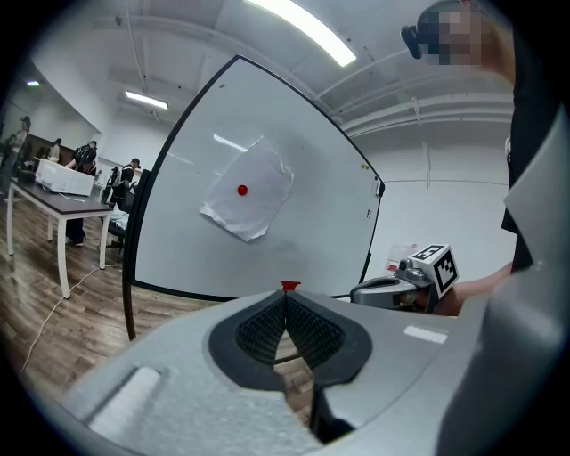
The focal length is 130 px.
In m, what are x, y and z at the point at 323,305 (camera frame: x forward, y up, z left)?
(0.076, -0.050, -0.024)

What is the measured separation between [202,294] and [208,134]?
50.2 cm

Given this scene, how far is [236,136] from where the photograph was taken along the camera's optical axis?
37.0 centimetres

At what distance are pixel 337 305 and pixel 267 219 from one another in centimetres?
39.1

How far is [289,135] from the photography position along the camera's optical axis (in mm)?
461

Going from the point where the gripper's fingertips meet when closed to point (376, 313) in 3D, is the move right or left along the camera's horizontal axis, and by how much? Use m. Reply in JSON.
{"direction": "right", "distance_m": 0.040}

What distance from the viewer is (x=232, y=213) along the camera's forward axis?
1.279ft

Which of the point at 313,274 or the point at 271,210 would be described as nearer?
the point at 271,210

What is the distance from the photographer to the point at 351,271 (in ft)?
2.537

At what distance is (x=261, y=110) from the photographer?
395mm

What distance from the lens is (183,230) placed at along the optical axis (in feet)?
1.085

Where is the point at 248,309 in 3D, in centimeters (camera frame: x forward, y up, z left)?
(7.1, -5.0, 2.2)

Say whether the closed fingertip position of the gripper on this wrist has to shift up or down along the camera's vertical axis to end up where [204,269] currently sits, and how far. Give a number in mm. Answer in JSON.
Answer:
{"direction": "down", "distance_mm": 81}

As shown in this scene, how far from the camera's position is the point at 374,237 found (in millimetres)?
1331

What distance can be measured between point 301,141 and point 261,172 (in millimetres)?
233

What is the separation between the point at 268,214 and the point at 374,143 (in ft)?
7.434

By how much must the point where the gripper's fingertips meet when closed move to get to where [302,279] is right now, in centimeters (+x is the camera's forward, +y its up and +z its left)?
(45.9, -18.3, -6.9)

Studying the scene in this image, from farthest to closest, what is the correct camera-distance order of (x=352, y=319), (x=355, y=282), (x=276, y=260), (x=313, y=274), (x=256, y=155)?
(x=355, y=282)
(x=313, y=274)
(x=276, y=260)
(x=256, y=155)
(x=352, y=319)

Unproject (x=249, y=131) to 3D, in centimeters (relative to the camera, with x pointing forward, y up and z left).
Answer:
(38.8, 31.7, 11.7)

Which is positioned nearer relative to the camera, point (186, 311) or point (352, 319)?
point (352, 319)

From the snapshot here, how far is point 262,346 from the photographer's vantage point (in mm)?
67

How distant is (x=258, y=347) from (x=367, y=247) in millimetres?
984

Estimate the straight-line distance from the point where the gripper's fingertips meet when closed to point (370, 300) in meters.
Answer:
0.158

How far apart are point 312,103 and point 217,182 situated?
57.0cm

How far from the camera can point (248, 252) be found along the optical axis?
437 millimetres

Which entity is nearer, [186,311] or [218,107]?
[218,107]

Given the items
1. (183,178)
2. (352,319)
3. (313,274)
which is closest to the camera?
(352,319)
